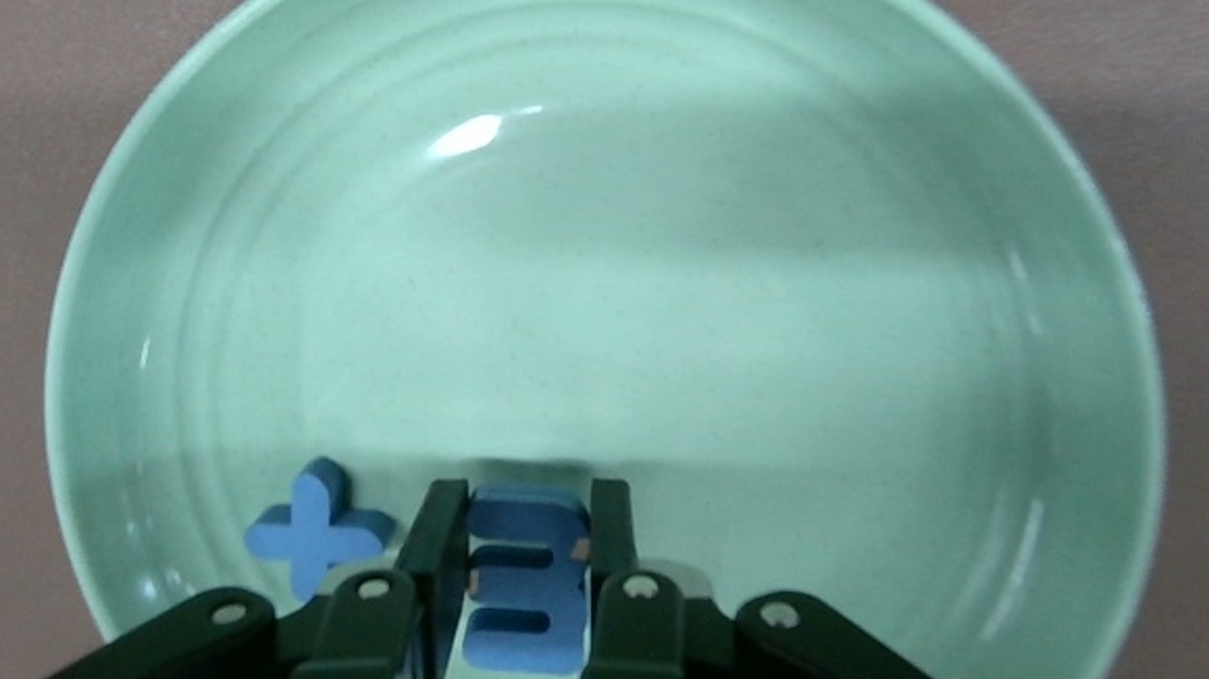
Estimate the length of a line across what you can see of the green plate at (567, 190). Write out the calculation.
Real span ≈ 18.5 cm
Edges: (74, 231), (1154, 352)
Span in pixels = √((1154 - 74)² + (352 - 231)²) = 1087 px
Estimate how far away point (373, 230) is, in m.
0.162
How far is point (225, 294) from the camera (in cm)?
16.4
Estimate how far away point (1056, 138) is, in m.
0.126
